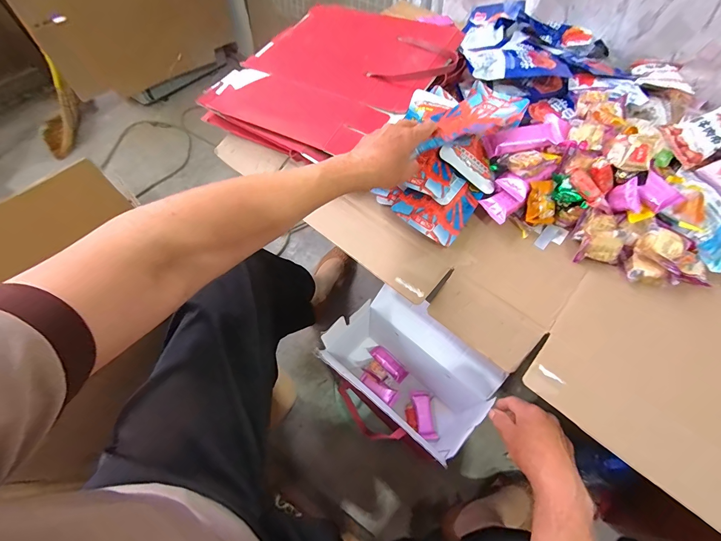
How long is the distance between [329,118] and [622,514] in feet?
3.086

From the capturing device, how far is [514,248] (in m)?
0.482

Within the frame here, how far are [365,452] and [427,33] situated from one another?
873mm

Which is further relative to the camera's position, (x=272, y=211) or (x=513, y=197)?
(x=513, y=197)

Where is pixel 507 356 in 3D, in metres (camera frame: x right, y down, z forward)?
(0.190, 0.111, 0.434)

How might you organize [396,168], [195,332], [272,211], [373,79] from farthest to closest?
[373,79] → [195,332] → [396,168] → [272,211]

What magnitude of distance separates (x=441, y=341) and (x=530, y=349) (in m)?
0.176

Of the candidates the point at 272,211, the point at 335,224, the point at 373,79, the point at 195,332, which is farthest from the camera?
the point at 373,79

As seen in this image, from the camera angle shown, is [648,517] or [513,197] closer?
[513,197]

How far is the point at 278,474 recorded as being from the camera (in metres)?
0.728

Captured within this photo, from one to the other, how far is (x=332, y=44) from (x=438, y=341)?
579mm

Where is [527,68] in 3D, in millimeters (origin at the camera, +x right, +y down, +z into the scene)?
(272, -329, 547)

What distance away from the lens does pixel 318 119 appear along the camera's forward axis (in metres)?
0.550

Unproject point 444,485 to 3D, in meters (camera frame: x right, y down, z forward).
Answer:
(0.183, 0.464, 0.726)

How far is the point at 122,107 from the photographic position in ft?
4.106

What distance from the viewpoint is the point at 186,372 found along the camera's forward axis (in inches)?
16.95

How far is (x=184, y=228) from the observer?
10.35 inches

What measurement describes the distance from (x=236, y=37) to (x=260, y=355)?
4.853 ft

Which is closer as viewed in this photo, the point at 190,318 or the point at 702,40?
the point at 190,318

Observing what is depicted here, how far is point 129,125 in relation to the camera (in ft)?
3.992

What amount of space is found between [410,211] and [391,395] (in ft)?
1.404

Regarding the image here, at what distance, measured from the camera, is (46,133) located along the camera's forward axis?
1.229m

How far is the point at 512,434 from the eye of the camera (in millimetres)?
390
